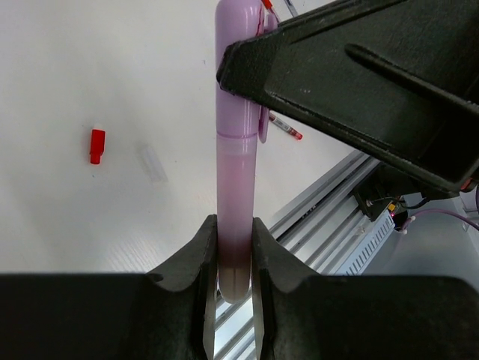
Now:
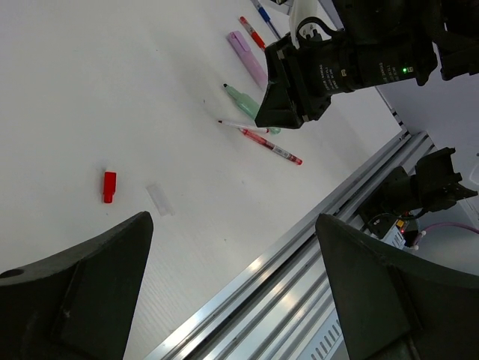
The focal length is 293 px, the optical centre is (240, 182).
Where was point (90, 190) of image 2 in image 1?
[74, 149]
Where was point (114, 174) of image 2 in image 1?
[102, 132]
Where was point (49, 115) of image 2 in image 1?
[27, 58]
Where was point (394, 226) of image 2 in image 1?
[386, 209]
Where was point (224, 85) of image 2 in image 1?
hidden
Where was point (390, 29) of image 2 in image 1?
moved
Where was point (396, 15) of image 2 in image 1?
moved
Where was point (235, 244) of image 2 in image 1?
hidden
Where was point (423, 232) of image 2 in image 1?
[413, 217]
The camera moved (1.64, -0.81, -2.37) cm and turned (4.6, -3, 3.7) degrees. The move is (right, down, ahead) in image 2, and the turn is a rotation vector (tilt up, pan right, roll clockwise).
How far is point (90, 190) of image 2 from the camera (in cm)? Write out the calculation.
In image 1: (74, 149)
Lens distortion: small
Without the rotation = (74, 149) rotated by (-4.6, 3, -3.7) degrees = (93, 183)
Parallax in y = 183 − 190 = -7 px, too small to triangulate
Depth by eye ≈ 31.8 cm
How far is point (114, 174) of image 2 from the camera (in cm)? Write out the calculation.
In image 1: (102, 132)
Lens distortion: small
Without the rotation = (102, 132) rotated by (-4.6, 3, -3.7) degrees = (119, 165)
Parallax in y = 165 − 174 = -9 px, too small to triangulate
Depth by eye ≈ 32.4 cm
